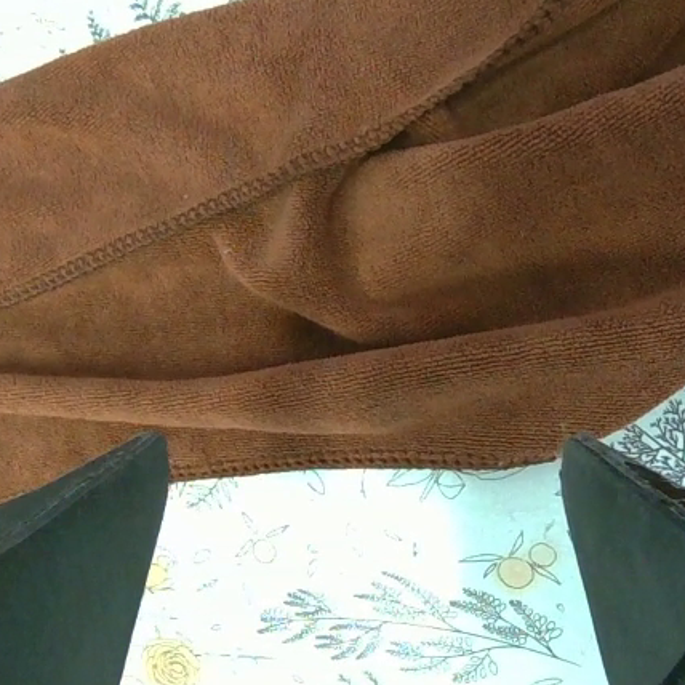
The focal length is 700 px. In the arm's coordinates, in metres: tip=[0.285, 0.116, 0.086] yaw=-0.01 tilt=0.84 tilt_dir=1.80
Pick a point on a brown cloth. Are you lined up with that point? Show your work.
Brown cloth: pixel (376, 221)
Going straight down, the gripper lands at: (421, 408)
Offset right in the image ~ -0.014 m
Offset up in the image ~ 0.057 m
Image right, in the arm's axes = (cos(yaw), sin(yaw)) = (cos(-0.01), sin(-0.01)) = (1.000, -0.010)
Image up, in the arm's axes = (-sin(yaw), cos(yaw)) = (0.010, 1.000)
Move = offset right * image right + offset up * image up = -0.014 * (1.000, -0.010) + 0.057 * (0.010, 1.000) = (-0.013, 0.057) m
Target = tip + move = (0.285, 0.116) + (-0.013, 0.057) = (0.272, 0.173) m
Length of the move = sqrt((-0.013)**2 + 0.057**2) = 0.058 m
Lined up (within 0.02 m)? 0.058 >= 0.02, so no
